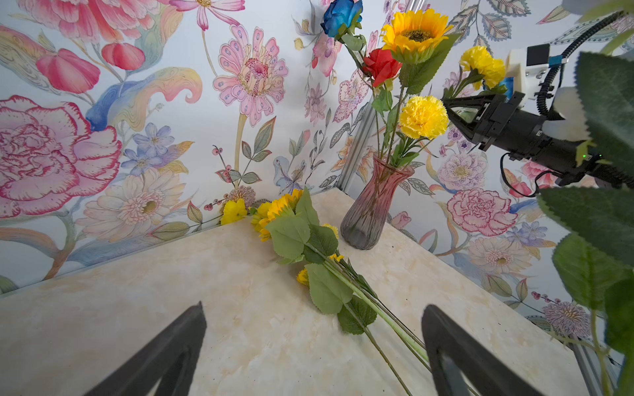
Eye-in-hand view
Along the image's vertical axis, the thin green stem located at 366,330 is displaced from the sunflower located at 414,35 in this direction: down.
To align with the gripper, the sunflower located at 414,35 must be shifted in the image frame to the left.
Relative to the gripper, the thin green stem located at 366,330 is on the right.
